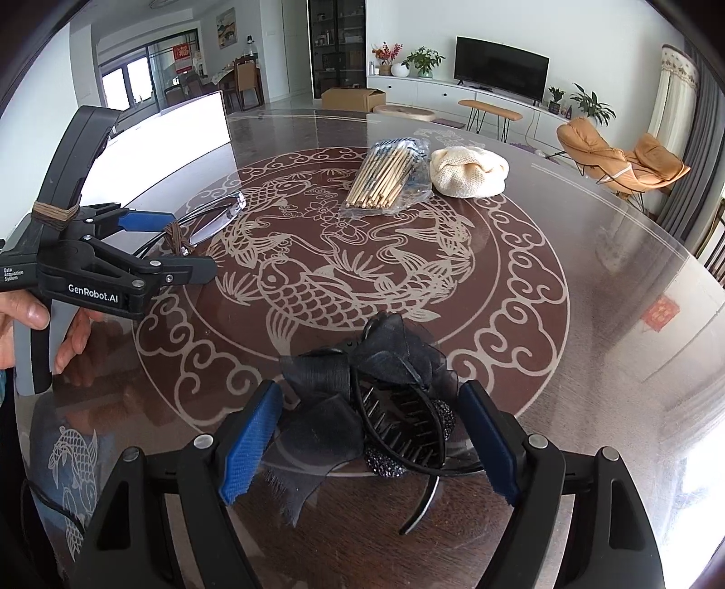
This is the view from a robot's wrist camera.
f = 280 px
The point at [258, 120] lies at roughly 477 mm from the camera.
The distance from the camera to the point at [316, 416] is 112 mm.
Measured in 3D, the distance from the point at [150, 335] to the point at [204, 134] is 381 mm.
Relative to the camera, the point at [372, 179] sits at a depth of 222 mm.
The point at [150, 335] lies at roughly 143 mm from the camera.
